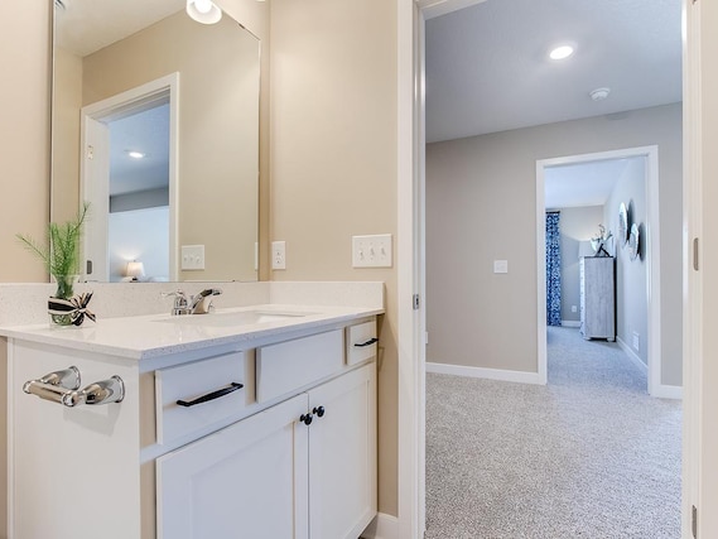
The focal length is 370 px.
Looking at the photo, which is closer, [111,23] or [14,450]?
[14,450]

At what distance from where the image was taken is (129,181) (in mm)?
1208

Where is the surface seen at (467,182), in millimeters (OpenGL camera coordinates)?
(1103, 881, -3719)

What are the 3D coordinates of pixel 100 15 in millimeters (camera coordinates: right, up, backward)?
(-786, 772, -1140)

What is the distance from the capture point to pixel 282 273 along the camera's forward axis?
1.64 m

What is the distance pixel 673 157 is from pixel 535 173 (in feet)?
3.41

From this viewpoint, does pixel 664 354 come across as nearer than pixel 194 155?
No

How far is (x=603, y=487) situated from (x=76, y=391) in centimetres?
211

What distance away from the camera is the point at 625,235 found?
4702mm

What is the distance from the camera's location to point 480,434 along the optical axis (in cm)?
227

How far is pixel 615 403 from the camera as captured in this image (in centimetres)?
283

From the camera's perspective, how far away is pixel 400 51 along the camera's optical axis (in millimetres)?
1360

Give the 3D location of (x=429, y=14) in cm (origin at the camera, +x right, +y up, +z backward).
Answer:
(27, 98, -141)

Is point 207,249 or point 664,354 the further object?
point 664,354

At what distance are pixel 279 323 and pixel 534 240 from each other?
3.08 metres

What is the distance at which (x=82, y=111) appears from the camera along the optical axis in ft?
3.55

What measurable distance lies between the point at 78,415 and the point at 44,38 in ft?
3.28

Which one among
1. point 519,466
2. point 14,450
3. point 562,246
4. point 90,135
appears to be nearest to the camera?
point 14,450

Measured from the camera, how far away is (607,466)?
6.22ft

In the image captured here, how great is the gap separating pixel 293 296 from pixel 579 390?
9.30ft

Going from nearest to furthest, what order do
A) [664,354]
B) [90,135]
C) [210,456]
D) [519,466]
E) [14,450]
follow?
[210,456] < [14,450] < [90,135] < [519,466] < [664,354]

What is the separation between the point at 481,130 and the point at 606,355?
3.23m

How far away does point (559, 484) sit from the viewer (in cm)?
174
